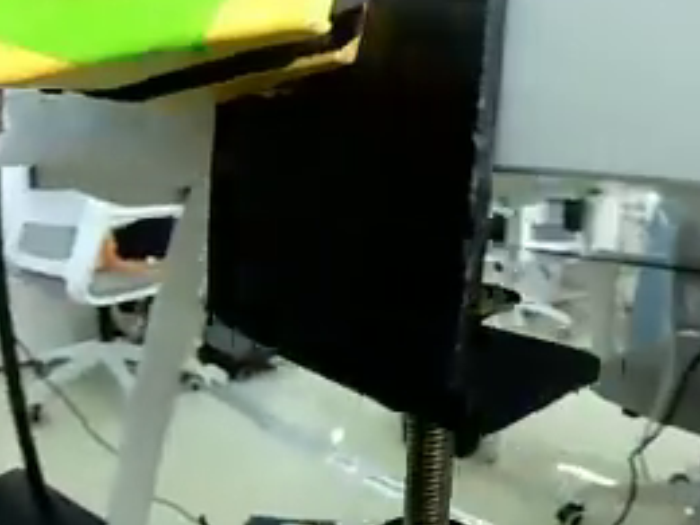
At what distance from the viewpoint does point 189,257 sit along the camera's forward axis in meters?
0.674

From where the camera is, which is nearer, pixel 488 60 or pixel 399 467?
pixel 488 60

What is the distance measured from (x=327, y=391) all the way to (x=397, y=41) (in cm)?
187.5

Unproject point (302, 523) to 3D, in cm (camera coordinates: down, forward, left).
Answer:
(54.5, 110.8, 11.2)

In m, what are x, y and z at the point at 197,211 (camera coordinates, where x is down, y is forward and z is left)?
(-0.060, 0.664, 0.182)

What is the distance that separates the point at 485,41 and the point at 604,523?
4.317 ft

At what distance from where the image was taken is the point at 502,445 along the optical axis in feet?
4.924

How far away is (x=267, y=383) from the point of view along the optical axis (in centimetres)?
189.6

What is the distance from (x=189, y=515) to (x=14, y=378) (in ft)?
1.589

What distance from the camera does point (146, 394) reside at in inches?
27.40

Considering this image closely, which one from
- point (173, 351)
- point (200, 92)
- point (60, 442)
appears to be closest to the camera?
point (200, 92)

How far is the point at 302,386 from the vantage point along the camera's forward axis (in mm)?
1905

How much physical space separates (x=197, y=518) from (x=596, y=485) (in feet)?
3.113

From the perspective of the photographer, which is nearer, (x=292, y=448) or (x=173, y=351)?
(x=173, y=351)

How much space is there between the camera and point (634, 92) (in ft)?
0.129

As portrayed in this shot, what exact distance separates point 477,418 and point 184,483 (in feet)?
4.433

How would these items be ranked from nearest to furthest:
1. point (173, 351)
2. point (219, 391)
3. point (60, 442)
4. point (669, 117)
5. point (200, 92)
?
point (669, 117)
point (200, 92)
point (173, 351)
point (60, 442)
point (219, 391)

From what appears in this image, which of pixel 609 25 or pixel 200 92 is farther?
pixel 200 92

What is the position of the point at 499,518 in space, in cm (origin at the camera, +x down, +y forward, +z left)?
(57.2, 114.5, -31.8)

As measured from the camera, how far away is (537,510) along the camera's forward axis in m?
1.167

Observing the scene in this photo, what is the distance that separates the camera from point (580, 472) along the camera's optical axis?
1.322m

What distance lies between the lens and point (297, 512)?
1.154 meters

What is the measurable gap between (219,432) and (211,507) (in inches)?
15.07
